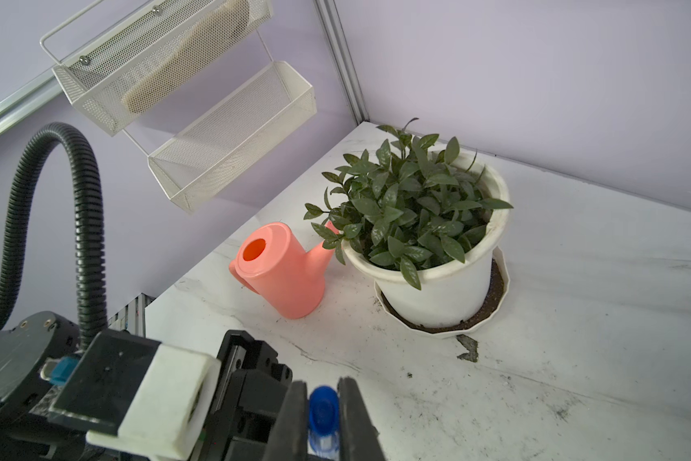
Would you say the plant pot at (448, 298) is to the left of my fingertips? No.
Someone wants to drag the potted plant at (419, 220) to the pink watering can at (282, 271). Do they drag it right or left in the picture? Left.
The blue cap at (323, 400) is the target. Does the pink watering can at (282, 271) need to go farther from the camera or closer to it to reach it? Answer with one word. Closer.
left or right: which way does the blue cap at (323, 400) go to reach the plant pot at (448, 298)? Right.
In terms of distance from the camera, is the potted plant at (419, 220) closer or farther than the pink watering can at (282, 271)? Closer.
